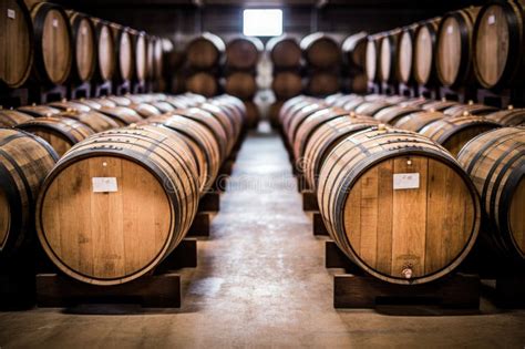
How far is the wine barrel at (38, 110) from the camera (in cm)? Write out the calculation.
Opposite edges: (18, 111), (60, 111)
Actual size: about 35.5 cm
Size in the image = 60 - 18 = 42 px
Focal length: about 650 px
Depth = focal length * actual size / size in the image = 650 * 35.5 / 42 = 549.4 cm
